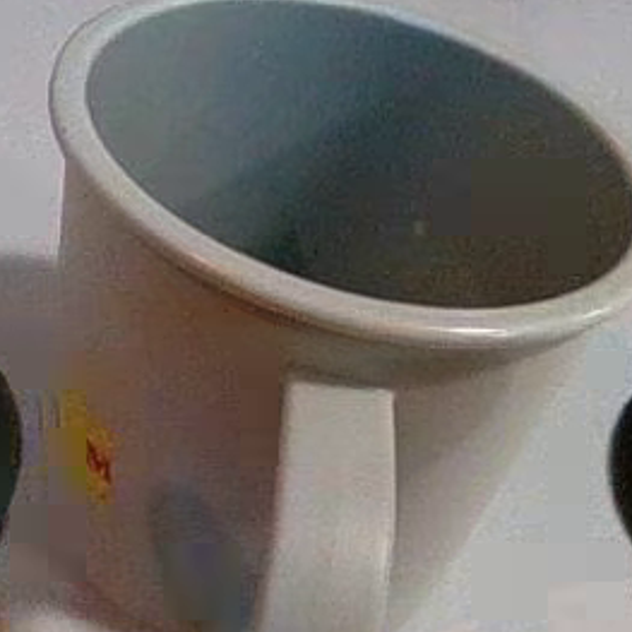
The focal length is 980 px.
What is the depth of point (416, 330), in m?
0.106
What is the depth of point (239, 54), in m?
0.157
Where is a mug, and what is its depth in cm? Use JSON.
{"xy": [301, 457], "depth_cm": 10.3}
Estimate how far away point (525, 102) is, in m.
0.155
